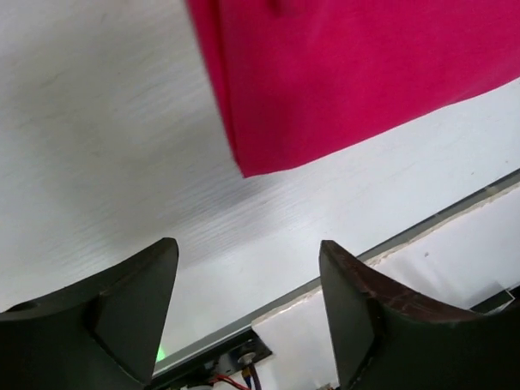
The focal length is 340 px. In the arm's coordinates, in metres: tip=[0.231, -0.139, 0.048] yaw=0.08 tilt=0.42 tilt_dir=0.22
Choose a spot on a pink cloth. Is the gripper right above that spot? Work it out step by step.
Pink cloth: pixel (313, 76)
Where the gripper would land: (218, 190)
Error right in the image ≈ 0.044 m
Error up in the image ≈ 0.057 m
Image right, in the arm's axes = (cos(yaw), sin(yaw)) = (cos(0.08), sin(0.08)) = (0.997, 0.080)
Image up, in the arm's axes = (-sin(yaw), cos(yaw)) = (-0.080, 0.997)
Move = error right × image right + error up × image up = 0.044 × (0.997, 0.080) + 0.057 × (-0.080, 0.997) = (0.039, 0.060) m
Target = tip + move = (0.231, -0.139) + (0.039, 0.060) = (0.270, -0.079) m
Length of the move = √(0.039² + 0.060²) = 0.072 m
Lined up (within 0.02 m)? 0.072 ≥ 0.02, so no
